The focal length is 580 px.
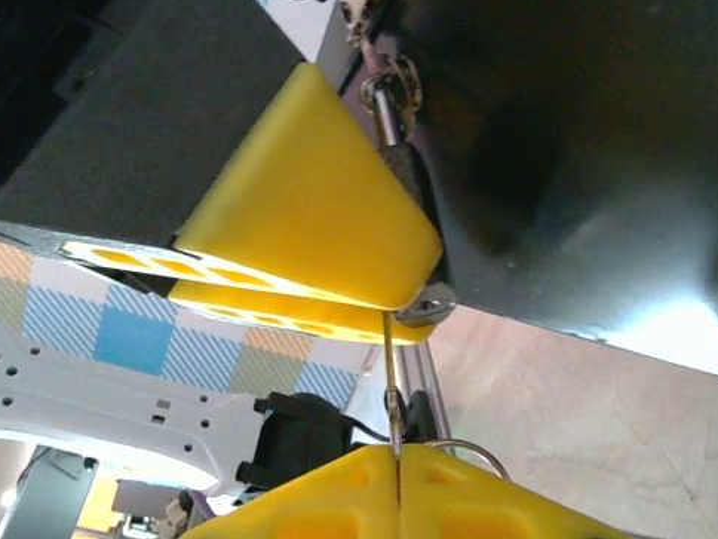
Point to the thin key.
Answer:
[392, 382]

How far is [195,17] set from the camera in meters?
0.09

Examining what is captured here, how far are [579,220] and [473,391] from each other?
0.38 meters

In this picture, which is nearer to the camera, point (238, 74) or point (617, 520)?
point (238, 74)

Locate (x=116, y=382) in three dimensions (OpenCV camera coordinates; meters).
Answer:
(-0.160, 0.075, 0.395)

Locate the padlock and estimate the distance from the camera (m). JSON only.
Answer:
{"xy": [410, 189], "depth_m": 0.102}

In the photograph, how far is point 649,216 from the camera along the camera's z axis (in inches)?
2.74

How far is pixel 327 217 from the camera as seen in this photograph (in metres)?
0.09

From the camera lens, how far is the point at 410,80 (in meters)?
0.12

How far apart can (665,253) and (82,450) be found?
1.323 feet

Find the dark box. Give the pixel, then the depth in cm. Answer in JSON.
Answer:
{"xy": [634, 122], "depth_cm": 6.6}

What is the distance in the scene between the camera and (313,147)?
89 millimetres

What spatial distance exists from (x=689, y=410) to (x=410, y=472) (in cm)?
20.9

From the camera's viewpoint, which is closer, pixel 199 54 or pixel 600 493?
pixel 199 54

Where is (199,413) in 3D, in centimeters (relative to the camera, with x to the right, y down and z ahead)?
(-10.9, 9.8, 40.7)

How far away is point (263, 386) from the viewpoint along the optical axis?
796mm

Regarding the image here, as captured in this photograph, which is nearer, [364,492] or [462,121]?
[364,492]

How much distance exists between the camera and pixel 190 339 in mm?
761

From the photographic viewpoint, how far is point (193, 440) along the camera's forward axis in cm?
39.6

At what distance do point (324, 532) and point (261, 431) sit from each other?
0.36m
